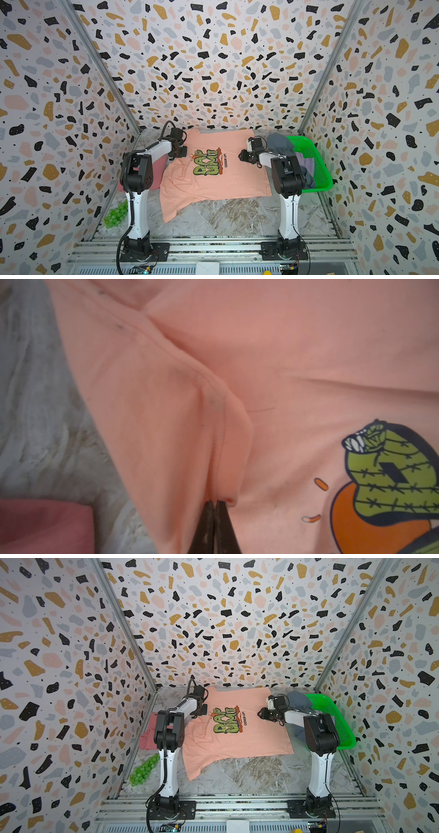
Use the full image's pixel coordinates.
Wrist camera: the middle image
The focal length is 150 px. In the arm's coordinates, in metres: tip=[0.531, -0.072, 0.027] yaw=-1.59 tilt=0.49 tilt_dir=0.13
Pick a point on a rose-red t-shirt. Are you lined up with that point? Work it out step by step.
Rose-red t-shirt: pixel (36, 524)
Going straight down, the gripper lands at: (216, 502)
Gap right in the picture ≈ -0.114 m
Gap up in the picture ≈ -0.008 m
Picture right, in the arm's axes = (cos(yaw), sin(yaw)) = (cos(-1.59), sin(-1.59)) = (-0.019, -1.000)
Picture up, in the arm's axes = (-sin(yaw), cos(yaw)) = (1.000, -0.019)
Move = gap right × picture right + gap up × picture up = -0.114 × (-0.019, -1.000) + (-0.008) × (1.000, -0.019) = (-0.006, 0.114) m
Goal = tip + move = (0.531, -0.072) + (-0.006, 0.114) = (0.525, 0.042) m
Distance to move = √((-0.006)² + 0.114²) = 0.114 m
Lined up (within 0.02 m)? 0.114 ≥ 0.02, so no
